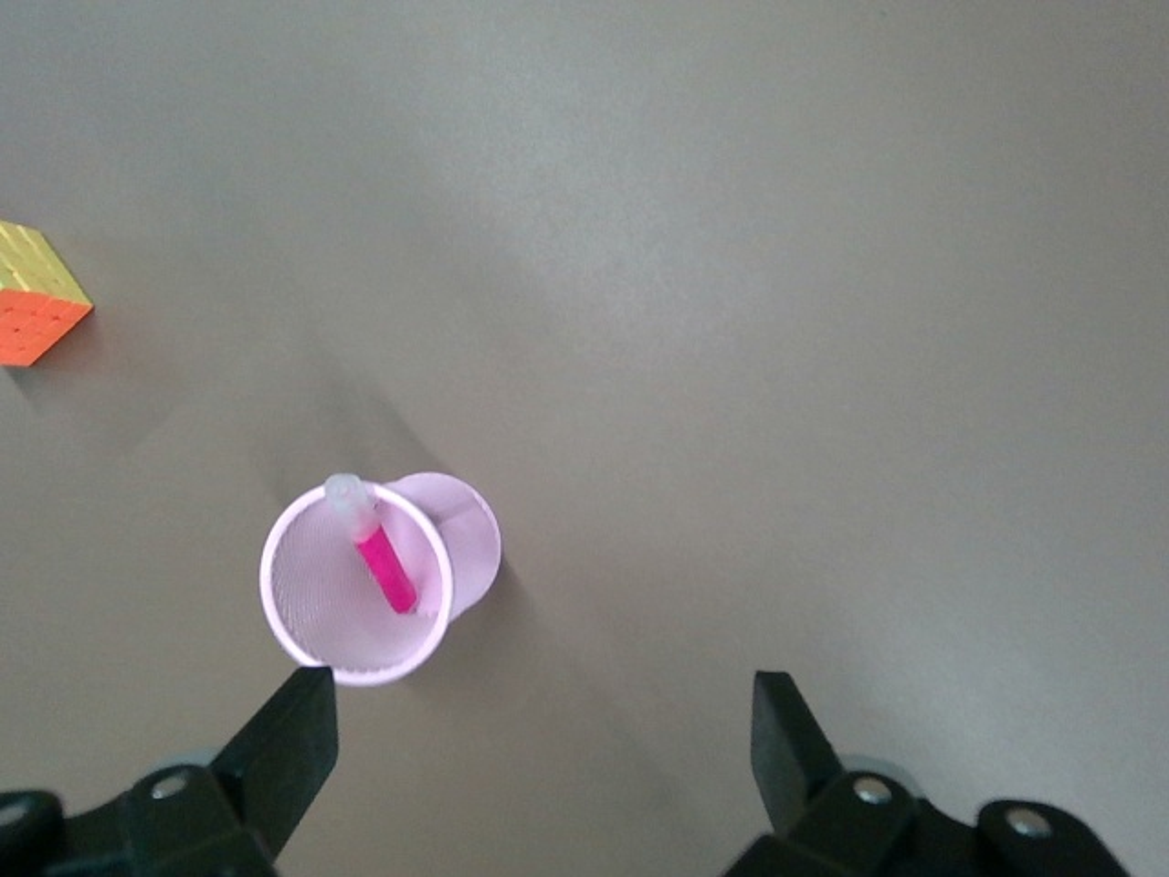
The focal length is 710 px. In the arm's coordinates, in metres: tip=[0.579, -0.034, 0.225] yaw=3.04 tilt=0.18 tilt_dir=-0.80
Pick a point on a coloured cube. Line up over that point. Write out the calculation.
Coloured cube: at (37, 316)
Where the gripper would land: (630, 571)
Gap right in the picture ≈ -0.333 m
Gap up in the picture ≈ 0.149 m
Picture right, in the arm's axes = (cos(yaw), sin(yaw)) = (cos(3.04), sin(3.04)) = (-0.995, 0.101)
Picture up, in the arm's axes = (-sin(yaw), cos(yaw)) = (-0.101, -0.995)
Move = gap right × picture right + gap up × picture up = -0.333 × (-0.995, 0.101) + 0.149 × (-0.101, -0.995) = (0.316, -0.182) m
Goal = tip + move = (0.579, -0.034) + (0.316, -0.182) = (0.895, -0.216) m
Distance to move = √(0.316² + (-0.182)²) = 0.365 m
Lined up to begin with (within 0.02 m)? 0.365 ≥ 0.02, so no
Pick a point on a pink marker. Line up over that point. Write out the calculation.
Pink marker: at (386, 572)
Where the gripper would land: (630, 571)
Gap right in the picture ≈ -0.116 m
Gap up in the picture ≈ 0.007 m
Picture right, in the arm's axes = (cos(yaw), sin(yaw)) = (cos(3.04), sin(3.04)) = (-0.995, 0.101)
Picture up, in the arm's axes = (-sin(yaw), cos(yaw)) = (-0.101, -0.995)
Move = gap right × picture right + gap up × picture up = -0.116 × (-0.995, 0.101) + 0.007 × (-0.101, -0.995) = (0.115, -0.019) m
Goal = tip + move = (0.579, -0.034) + (0.115, -0.019) = (0.694, -0.053) m
Distance to move = √(0.115² + (-0.019)²) = 0.117 m
Lined up to begin with (within 0.02 m)? 0.117 ≥ 0.02, so no
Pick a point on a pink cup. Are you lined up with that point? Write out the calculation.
Pink cup: at (466, 538)
Where the gripper would land: (630, 571)
Gap right in the picture ≈ -0.077 m
Gap up in the picture ≈ 0.023 m
Picture right, in the arm's axes = (cos(yaw), sin(yaw)) = (cos(3.04), sin(3.04)) = (-0.995, 0.101)
Picture up, in the arm's axes = (-sin(yaw), cos(yaw)) = (-0.101, -0.995)
Move = gap right × picture right + gap up × picture up = -0.077 × (-0.995, 0.101) + 0.023 × (-0.101, -0.995) = (0.074, -0.031) m
Goal = tip + move = (0.579, -0.034) + (0.074, -0.031) = (0.653, -0.065) m
Distance to move = √(0.074² + (-0.031)²) = 0.080 m
Lined up (within 0.02 m)? 0.080 ≥ 0.02, so no
